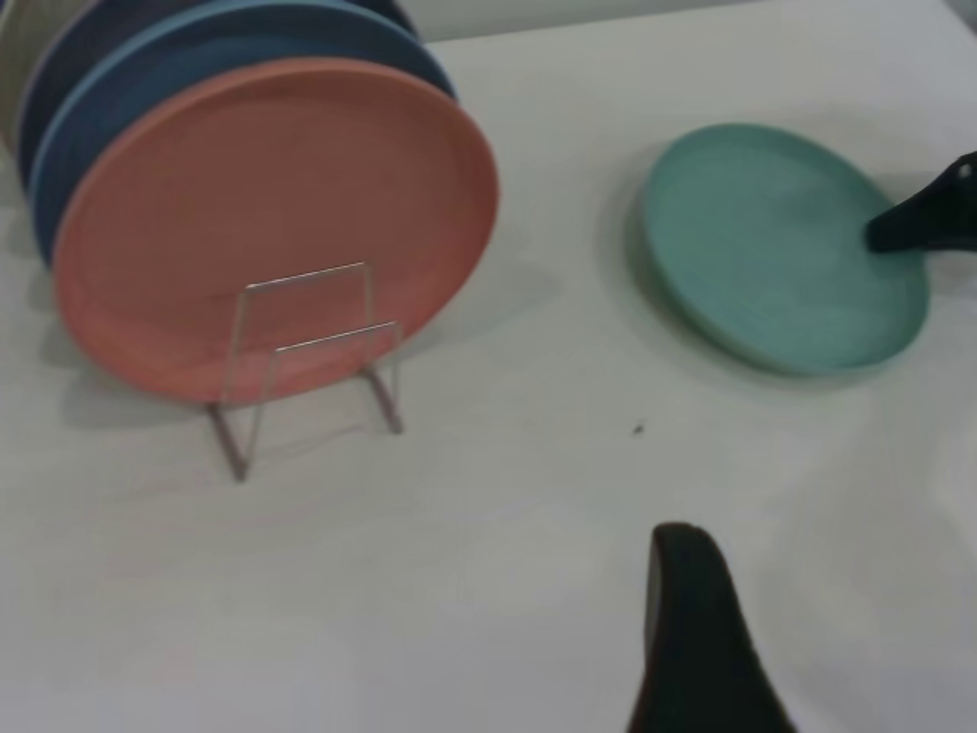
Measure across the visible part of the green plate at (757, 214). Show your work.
Actual size ≈ 19.9 cm
Opposite edges: (656, 164), (910, 342)
Size in the image = √((910 - 656)² + (342 - 164)²) = 310 px
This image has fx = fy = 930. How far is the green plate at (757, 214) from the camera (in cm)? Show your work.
Distance from the camera = focal length · actual size / size in the image = 930 · 19.9 / 310 = 59.7 cm
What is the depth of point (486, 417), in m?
0.512
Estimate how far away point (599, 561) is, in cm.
47.9
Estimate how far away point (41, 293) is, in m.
0.494
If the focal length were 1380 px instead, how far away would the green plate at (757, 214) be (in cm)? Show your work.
Distance from the camera = focal length · actual size / size in the image = 1380 · 19.9 / 310 = 88.6 cm
